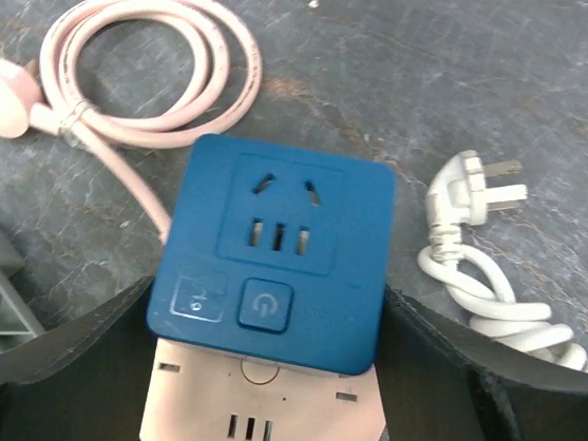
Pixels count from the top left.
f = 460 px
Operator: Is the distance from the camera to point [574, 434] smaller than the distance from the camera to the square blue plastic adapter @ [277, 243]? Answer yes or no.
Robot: yes
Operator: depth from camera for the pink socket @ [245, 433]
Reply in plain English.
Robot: I'd say 15.7cm.
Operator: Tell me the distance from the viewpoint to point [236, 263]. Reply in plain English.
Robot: Point [236, 263] sits about 11.8cm away.
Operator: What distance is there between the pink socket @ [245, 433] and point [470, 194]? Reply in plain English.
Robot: My estimate is 13.2cm.
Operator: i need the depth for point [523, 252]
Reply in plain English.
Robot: About 22.0cm.
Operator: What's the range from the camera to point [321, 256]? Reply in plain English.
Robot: About 12.0cm.
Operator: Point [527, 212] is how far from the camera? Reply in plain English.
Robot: Around 22.6cm.
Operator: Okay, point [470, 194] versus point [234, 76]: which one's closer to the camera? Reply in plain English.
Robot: That would be point [470, 194].
